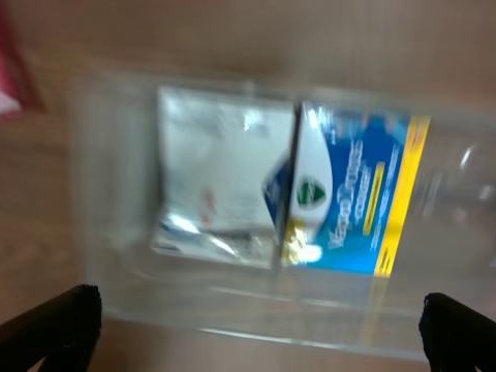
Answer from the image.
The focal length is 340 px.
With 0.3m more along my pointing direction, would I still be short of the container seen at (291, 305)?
No.
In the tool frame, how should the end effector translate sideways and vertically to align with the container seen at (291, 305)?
0.028m right / 0.147m down.
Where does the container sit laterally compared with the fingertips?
0.028m right.
